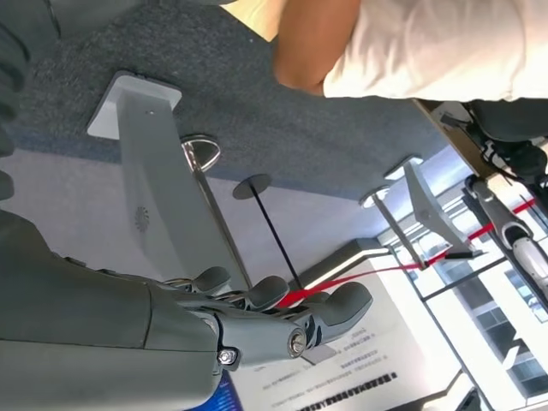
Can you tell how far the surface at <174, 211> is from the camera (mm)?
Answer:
Looks like 1189 mm.
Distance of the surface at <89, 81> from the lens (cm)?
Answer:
About 127.0 cm from the camera.
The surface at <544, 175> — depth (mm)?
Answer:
1515 mm from the camera.
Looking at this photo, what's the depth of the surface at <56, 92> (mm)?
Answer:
I'd say 1244 mm.
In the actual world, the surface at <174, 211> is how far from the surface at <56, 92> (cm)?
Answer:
About 60.1 cm, straight-line.
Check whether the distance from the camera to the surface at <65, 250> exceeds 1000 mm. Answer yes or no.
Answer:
yes
